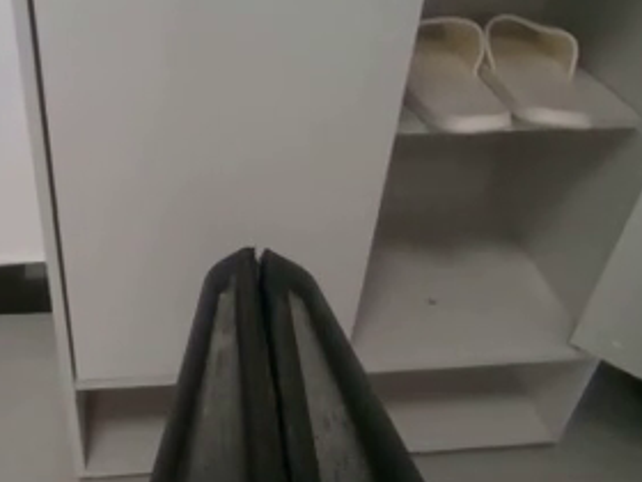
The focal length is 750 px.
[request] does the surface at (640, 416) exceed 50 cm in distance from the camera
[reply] Yes
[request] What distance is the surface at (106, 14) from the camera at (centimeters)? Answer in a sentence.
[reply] In this image, the depth of the surface at (106, 14) is roughly 51.0 cm.
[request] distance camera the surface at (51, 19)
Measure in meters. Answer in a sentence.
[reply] Seen from the camera, the surface at (51, 19) lies at a depth of 0.499 m.
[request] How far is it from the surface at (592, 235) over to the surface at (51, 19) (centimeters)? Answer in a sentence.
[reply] A string stretched from the surface at (592, 235) to the surface at (51, 19) would measure 58.6 cm.
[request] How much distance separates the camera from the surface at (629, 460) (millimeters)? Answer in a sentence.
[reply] From the lens, the surface at (629, 460) is about 926 mm away.
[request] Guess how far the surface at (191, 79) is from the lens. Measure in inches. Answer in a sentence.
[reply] The surface at (191, 79) is at a depth of 22.1 in.
